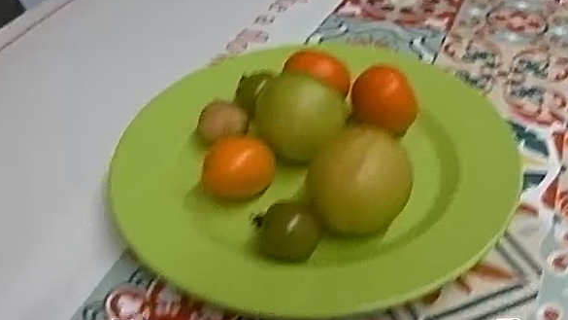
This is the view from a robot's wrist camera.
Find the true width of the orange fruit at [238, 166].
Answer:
approximately 3.6 cm
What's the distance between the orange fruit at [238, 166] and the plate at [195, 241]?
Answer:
approximately 4.2 cm
